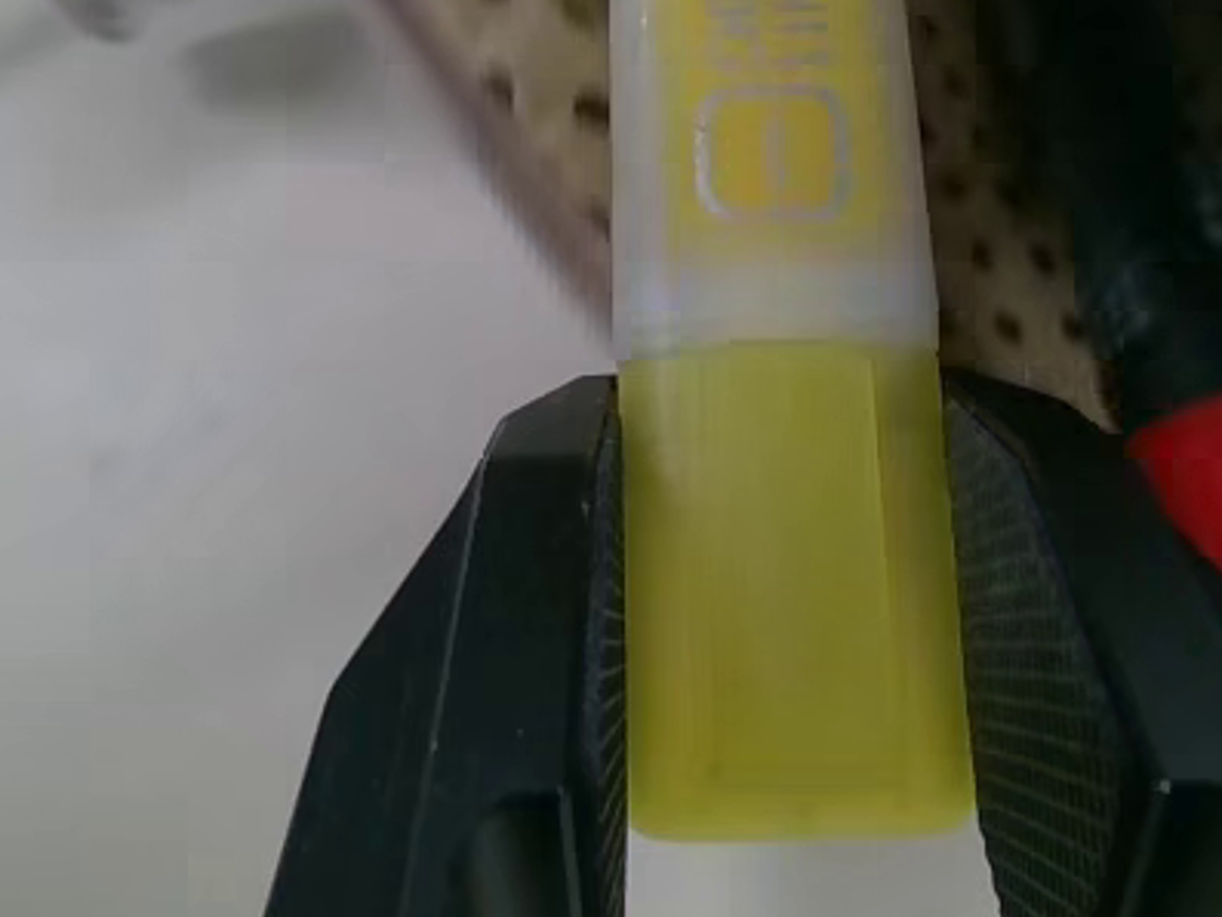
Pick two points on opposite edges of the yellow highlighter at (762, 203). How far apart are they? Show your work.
Physical size: about 2.4 cm
Opposite edges: (616, 208), (920, 199)
Apparent size = sqrt((920 - 616)^2 + (208 - 199)^2) = 304 px
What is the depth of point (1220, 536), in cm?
9.0
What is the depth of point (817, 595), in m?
0.085
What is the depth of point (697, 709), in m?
0.084
